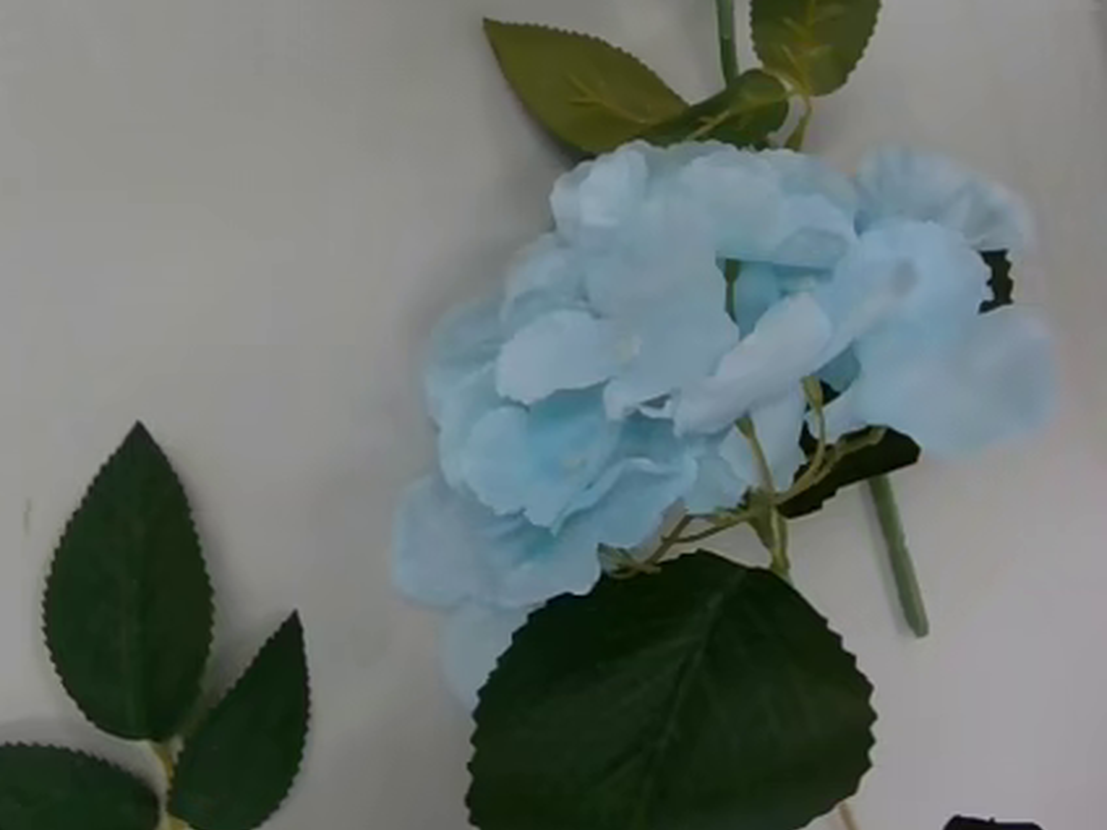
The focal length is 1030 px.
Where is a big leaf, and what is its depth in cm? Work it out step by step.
Pixel: (622, 747)
Edges: (474, 818), (836, 637)
Size in the image = sqrt((836 - 474)^2 + (818 - 637)^2) = 405 px
Physical size: about 9.2 cm
Distance = focal length * physical size / size in the image = 1030 * 9.2 / 405 = 23.4 cm
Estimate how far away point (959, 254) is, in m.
0.23
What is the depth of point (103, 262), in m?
0.25
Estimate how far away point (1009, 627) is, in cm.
35.2
